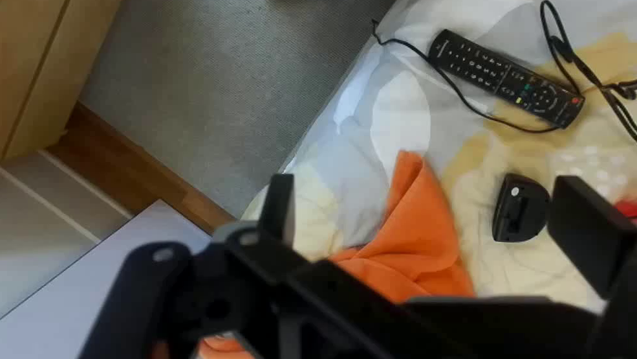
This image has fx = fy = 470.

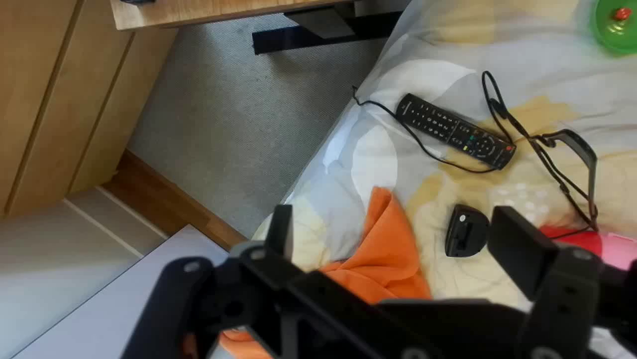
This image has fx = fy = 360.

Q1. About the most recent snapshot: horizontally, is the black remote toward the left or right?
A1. right

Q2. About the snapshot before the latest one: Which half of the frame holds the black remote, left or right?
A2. right

